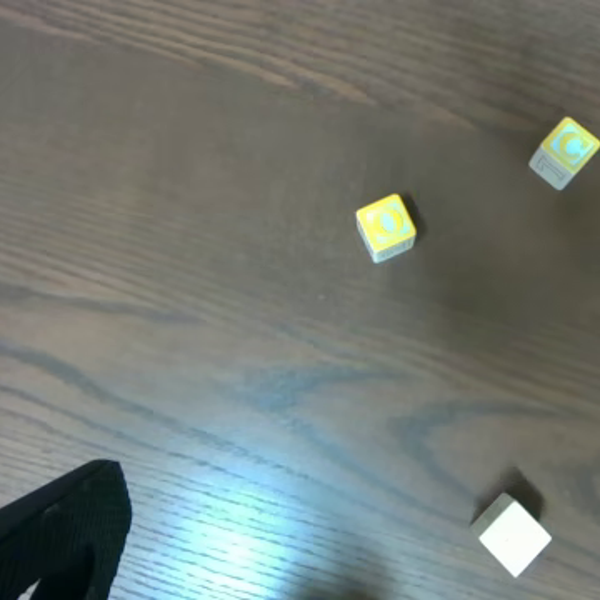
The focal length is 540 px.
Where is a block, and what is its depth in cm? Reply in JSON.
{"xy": [512, 535], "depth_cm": 30.6}
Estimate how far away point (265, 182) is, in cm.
37.7
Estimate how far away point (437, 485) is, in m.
0.339
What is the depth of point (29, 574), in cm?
7.0
